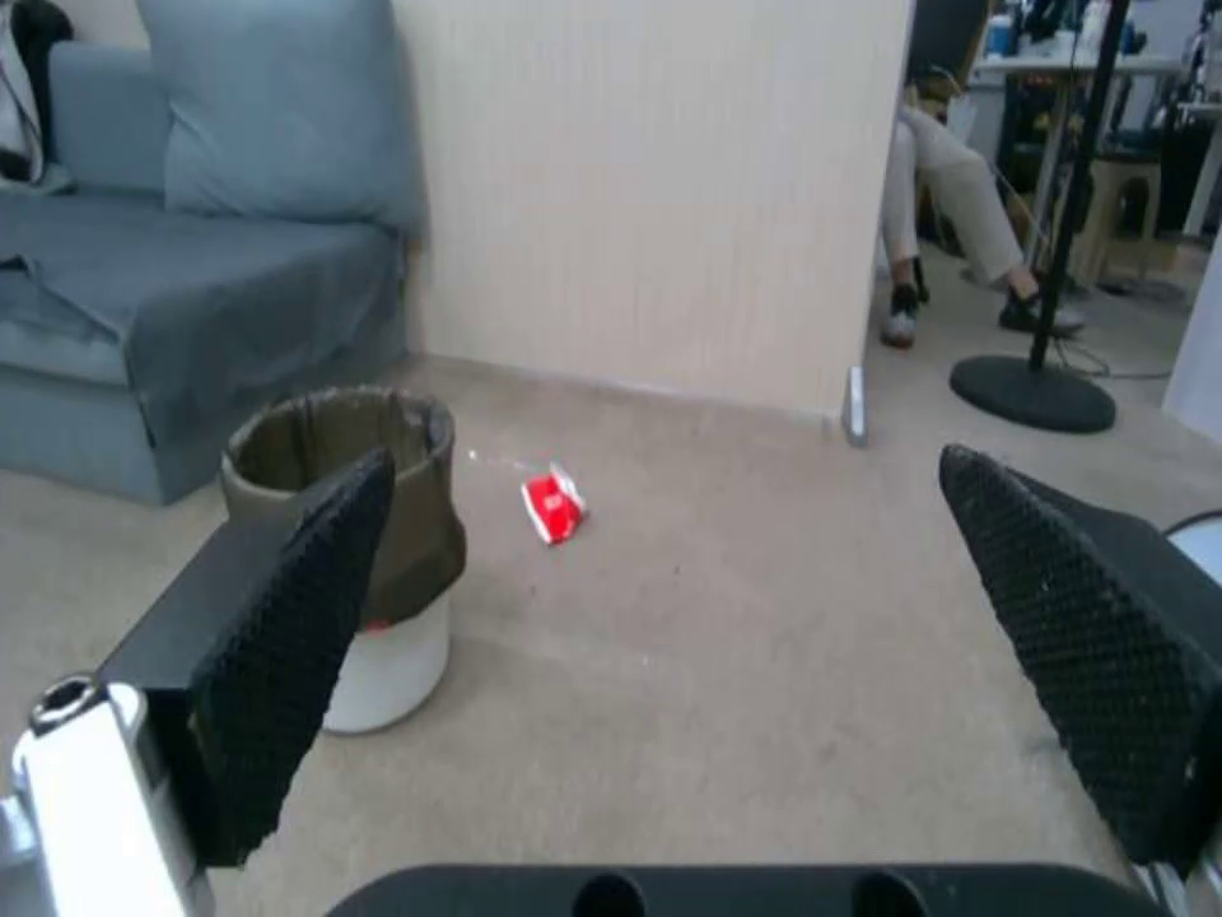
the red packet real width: 9.1 centimetres.
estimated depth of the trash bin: 79.7 centimetres.
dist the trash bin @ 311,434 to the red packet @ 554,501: 44.3 centimetres.
